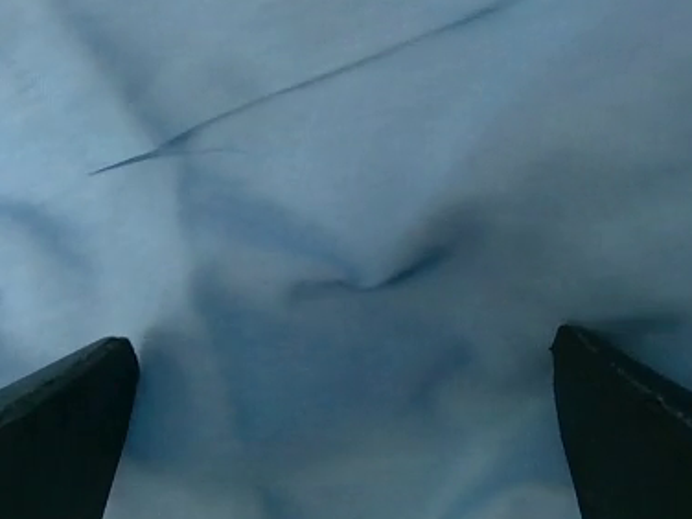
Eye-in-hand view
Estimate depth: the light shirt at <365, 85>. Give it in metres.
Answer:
Roughly 0.14 metres from the viewpoint.
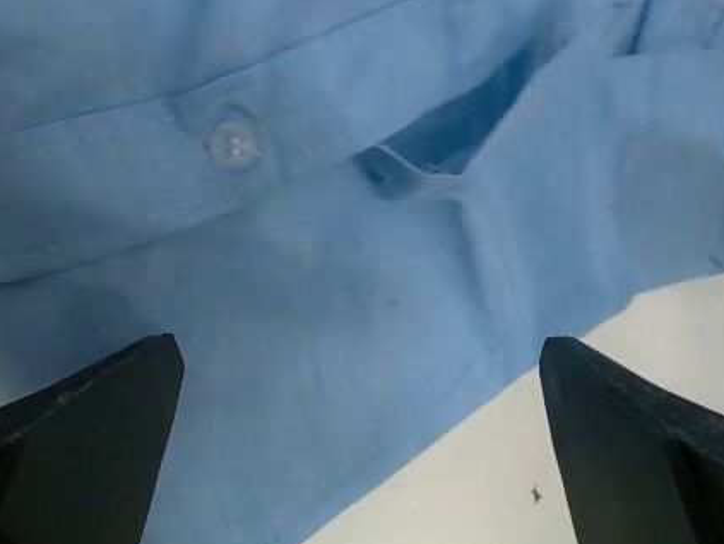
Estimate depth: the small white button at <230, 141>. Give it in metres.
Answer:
Roughly 0.15 metres from the viewpoint.
